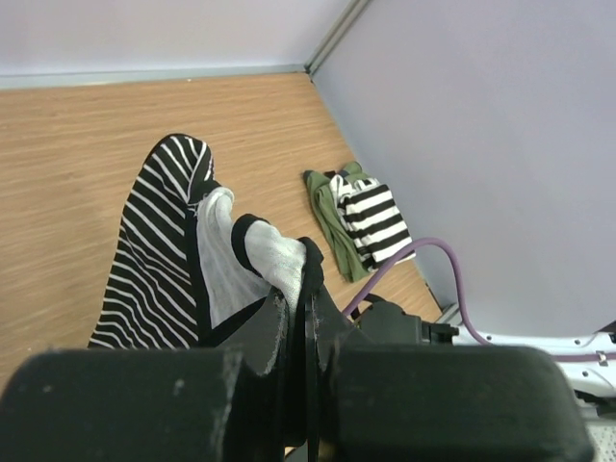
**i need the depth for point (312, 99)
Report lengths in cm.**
It's 95.1 cm away.

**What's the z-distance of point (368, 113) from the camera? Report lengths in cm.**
Close to 94.8 cm.

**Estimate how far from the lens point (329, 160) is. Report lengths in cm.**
It's 89.9 cm away.

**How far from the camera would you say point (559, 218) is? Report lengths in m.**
0.718 m or so.

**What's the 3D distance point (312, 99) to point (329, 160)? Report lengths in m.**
About 0.176 m.

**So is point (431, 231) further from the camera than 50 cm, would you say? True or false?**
true

